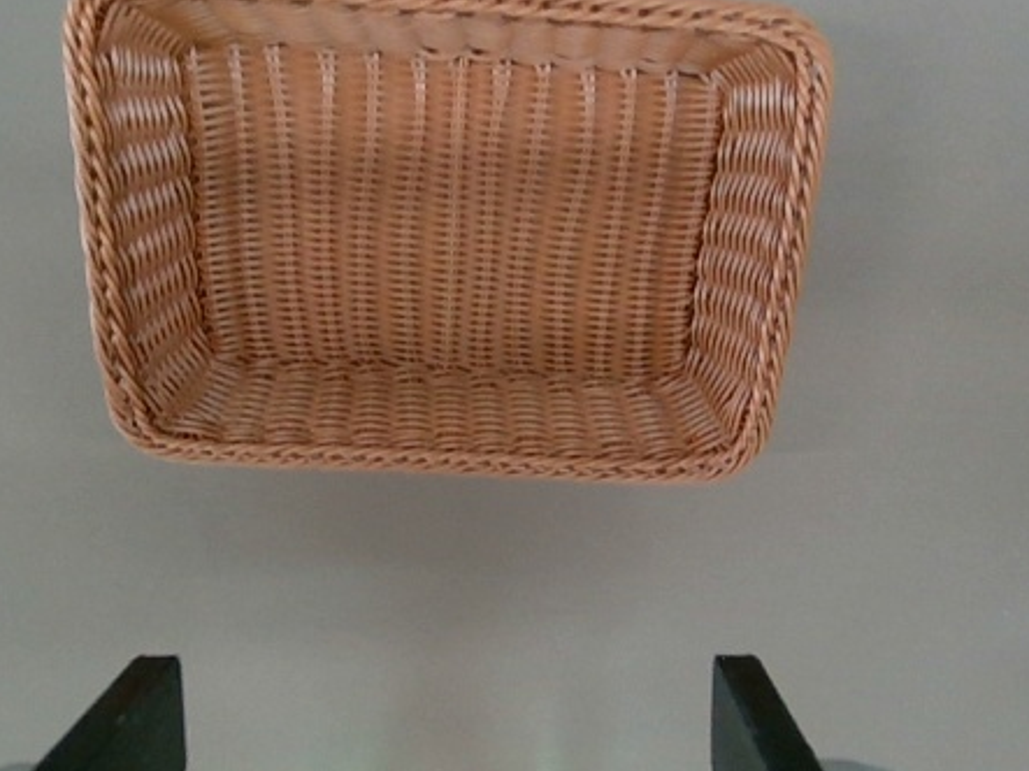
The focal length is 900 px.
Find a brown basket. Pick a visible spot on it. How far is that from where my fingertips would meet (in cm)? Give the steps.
Where the fingertips would meet: pixel (450, 675), depth ≈ 16.4 cm
Brown basket: pixel (414, 221), depth ≈ 48.2 cm
Forward = object depth - fingertip depth = 48.2 - 16.4 = 31.8 cm
Right of the fingertips ≈ -3.9 cm
Down from the fingertips ≈ -12.3 cm
Total distance = √(forward² + right² + down²) = √(31.8² + (-3.9)² + (-12.3)²) = 34.3 cm
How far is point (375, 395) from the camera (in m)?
0.499
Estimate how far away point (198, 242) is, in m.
0.479
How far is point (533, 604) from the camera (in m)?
0.585
